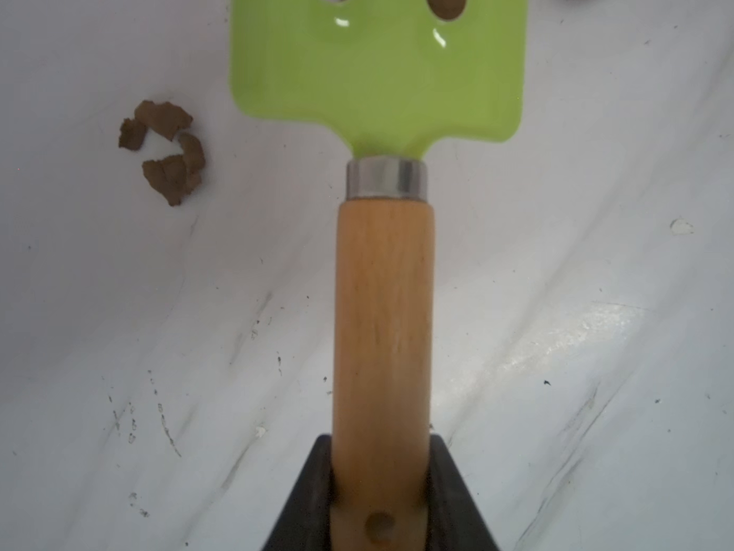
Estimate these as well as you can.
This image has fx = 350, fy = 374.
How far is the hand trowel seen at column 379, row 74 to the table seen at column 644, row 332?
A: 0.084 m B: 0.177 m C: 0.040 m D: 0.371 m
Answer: B
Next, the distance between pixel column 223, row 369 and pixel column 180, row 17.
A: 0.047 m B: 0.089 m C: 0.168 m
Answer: C
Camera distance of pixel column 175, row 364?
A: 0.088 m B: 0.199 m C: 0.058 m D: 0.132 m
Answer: B
